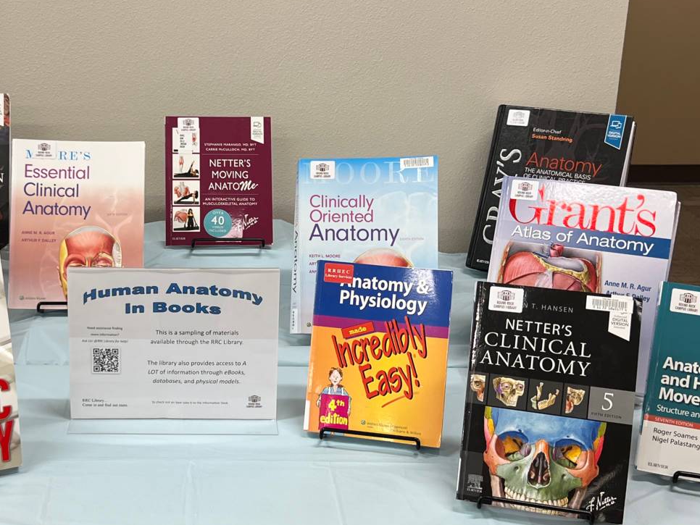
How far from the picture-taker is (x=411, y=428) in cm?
140

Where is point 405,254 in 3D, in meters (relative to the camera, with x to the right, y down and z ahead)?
(0.09, -0.01, 1.74)

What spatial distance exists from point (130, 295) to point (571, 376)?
59cm

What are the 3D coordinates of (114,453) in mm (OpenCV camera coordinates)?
(-323, 263, 1337)

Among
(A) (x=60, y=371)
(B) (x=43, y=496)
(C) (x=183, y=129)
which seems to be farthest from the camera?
(C) (x=183, y=129)

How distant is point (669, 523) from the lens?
1.29m

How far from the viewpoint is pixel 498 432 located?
1.27m

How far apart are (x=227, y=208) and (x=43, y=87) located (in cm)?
47

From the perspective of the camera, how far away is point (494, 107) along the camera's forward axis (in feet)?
7.19

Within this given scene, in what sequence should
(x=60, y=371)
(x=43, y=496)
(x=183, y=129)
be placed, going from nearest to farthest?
(x=43, y=496) < (x=60, y=371) < (x=183, y=129)

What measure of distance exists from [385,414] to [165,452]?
309 millimetres

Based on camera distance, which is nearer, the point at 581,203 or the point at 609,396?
the point at 609,396

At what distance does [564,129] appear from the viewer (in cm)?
209

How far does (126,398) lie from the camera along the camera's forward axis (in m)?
1.39

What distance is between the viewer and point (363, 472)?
4.40 ft

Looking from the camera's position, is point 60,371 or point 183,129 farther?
point 183,129

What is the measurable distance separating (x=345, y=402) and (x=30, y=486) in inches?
17.4

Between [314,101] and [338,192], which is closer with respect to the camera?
[338,192]

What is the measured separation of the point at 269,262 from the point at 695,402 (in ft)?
2.92

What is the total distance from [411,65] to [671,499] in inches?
43.6

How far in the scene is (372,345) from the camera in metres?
1.40

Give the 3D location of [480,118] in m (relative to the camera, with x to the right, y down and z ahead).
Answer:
(0.27, -0.31, 2.19)

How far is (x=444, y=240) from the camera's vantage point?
7.55ft
